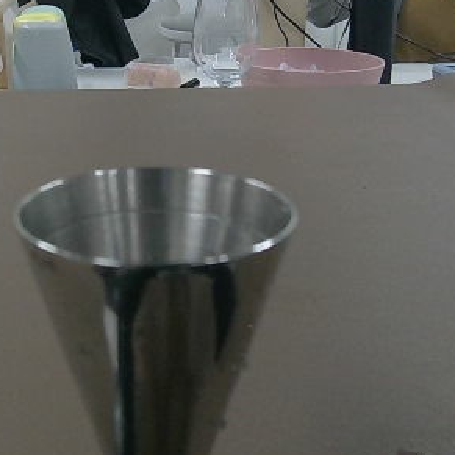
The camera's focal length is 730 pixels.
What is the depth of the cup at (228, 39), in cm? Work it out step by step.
Actual size: about 7.3 cm
Endpoints: (193, 39), (257, 39)
Apparent size = 257 - 193 = 64 px
Distance from the camera = focal length * actual size / apparent size = 730 * 7.3 / 64 = 83.3 cm
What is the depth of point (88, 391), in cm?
12.2
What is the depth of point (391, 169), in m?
0.52
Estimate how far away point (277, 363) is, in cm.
28.7
